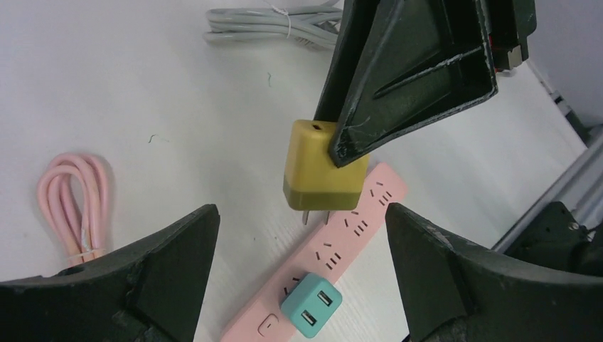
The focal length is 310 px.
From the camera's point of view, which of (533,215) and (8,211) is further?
(533,215)

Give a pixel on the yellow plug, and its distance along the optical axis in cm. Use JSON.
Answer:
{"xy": [323, 167], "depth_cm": 15.6}

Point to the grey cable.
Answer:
(270, 18)

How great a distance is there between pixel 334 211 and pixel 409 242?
0.599ft

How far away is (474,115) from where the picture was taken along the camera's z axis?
410 mm

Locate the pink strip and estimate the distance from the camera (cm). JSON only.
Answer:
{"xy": [370, 206], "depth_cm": 30.6}

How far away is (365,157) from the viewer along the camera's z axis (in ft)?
0.528

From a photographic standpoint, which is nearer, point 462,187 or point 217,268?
point 217,268

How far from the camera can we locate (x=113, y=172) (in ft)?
0.905

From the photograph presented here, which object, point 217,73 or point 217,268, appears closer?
point 217,268

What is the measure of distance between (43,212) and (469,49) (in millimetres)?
315

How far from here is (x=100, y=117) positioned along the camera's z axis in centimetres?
28.3

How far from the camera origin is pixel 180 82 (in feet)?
1.020

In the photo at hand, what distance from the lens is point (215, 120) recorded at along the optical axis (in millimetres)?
312

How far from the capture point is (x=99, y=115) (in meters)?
0.283

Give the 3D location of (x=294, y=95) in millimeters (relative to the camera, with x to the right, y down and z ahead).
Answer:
(-13, -85, 343)

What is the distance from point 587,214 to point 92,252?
58.9 centimetres

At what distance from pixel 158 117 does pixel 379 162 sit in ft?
0.779

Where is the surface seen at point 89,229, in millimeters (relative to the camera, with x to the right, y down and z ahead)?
(-174, 46, 244)

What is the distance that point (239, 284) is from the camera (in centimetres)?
28.3
